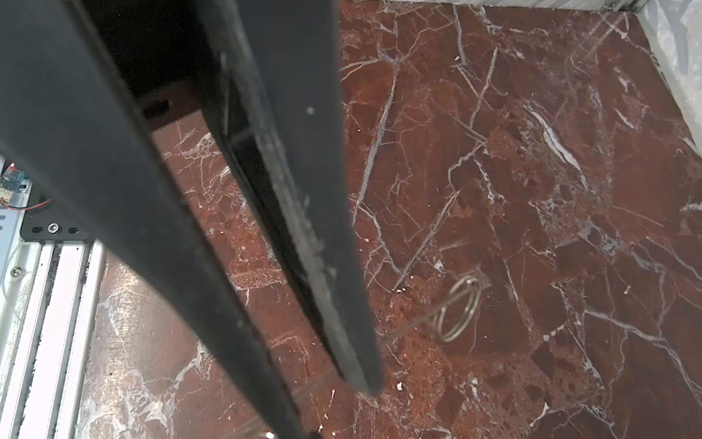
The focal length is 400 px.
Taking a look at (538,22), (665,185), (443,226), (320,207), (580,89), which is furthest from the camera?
(538,22)

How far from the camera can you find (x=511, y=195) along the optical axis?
497 mm

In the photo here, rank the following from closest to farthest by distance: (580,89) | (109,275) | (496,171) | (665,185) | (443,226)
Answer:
(109,275)
(443,226)
(496,171)
(665,185)
(580,89)

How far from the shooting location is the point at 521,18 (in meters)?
0.62

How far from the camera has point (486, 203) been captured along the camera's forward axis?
19.13 inches

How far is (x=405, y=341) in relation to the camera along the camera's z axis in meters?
0.41

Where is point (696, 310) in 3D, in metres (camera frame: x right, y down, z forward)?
(0.360, 0.090, 0.483)

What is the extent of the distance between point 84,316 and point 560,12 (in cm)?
72.6

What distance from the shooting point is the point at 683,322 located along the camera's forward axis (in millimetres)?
474

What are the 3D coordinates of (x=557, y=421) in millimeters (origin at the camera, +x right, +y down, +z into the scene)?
(189, 176, 407)

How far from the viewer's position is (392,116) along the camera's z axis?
1.676 feet

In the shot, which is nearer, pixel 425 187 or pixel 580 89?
pixel 425 187

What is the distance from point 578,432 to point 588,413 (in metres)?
0.02

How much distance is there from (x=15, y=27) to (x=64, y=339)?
39.6 centimetres

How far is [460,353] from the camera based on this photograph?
0.41 metres

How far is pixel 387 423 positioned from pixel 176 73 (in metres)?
0.36

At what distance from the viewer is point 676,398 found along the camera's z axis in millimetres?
439

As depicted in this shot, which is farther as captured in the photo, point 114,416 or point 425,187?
point 425,187

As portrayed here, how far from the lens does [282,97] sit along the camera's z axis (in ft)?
0.19

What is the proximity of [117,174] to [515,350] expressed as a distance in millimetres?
440

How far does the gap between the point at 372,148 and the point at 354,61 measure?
125 millimetres

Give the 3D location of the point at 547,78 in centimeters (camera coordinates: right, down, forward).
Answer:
(25.6, -17.6, 58.1)

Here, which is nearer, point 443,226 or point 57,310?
point 57,310
